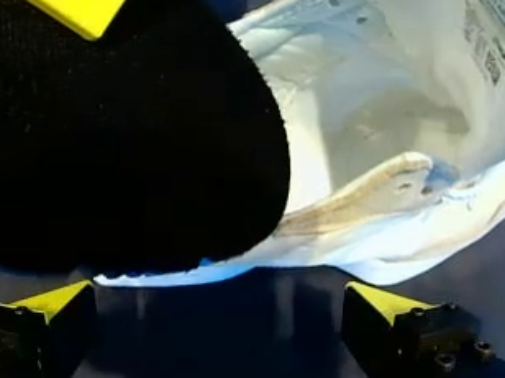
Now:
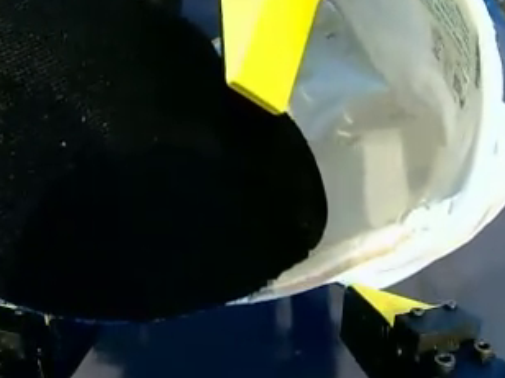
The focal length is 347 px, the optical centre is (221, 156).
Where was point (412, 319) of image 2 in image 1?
on the gripper
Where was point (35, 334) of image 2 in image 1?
on the gripper
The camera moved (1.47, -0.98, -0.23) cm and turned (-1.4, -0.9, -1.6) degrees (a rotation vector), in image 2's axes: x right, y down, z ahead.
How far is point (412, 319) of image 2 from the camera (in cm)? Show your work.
Match in image 1: it moves with the camera, so can't triangulate
Depth by eye ~ 7.2 cm
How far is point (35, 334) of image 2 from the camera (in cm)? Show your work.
Match in image 1: it moves with the camera, so can't triangulate
Depth by eye ~ 6.3 cm
